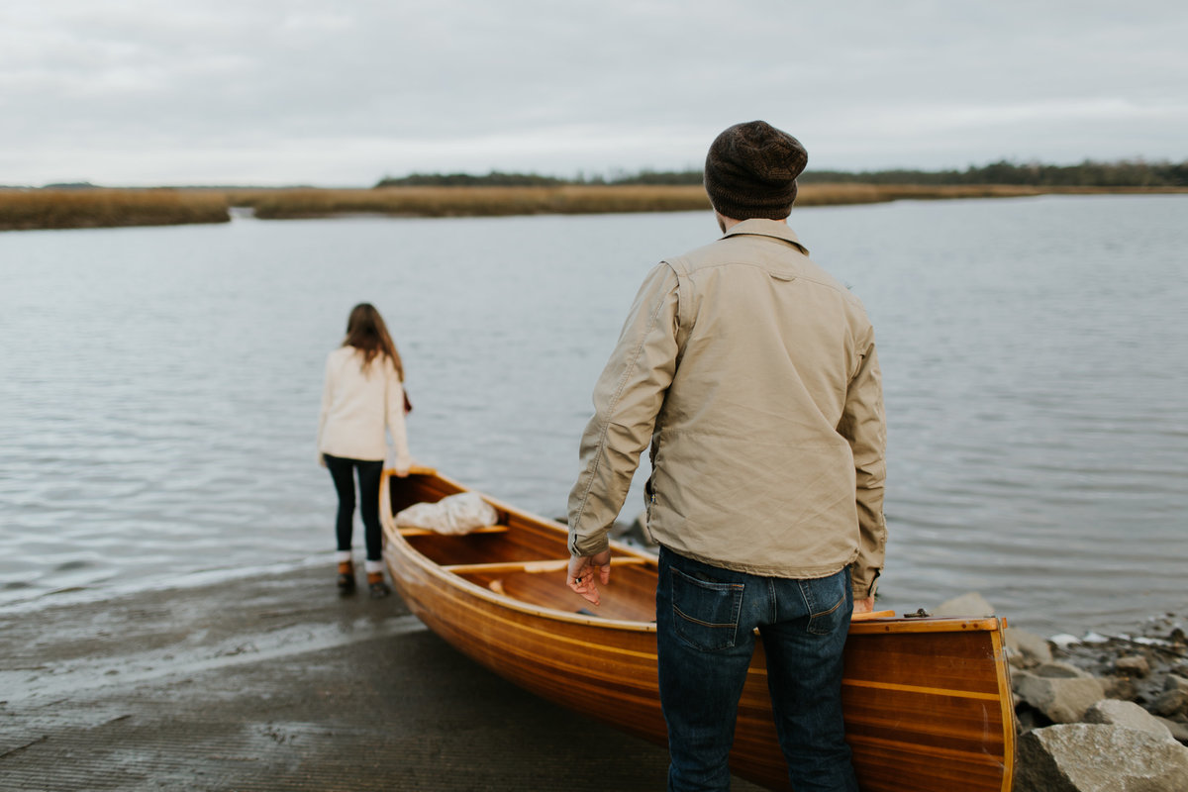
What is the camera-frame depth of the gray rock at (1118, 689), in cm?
457.0
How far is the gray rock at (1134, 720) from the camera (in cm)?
375.2
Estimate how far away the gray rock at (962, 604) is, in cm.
528.5
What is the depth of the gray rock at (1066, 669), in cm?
462.5
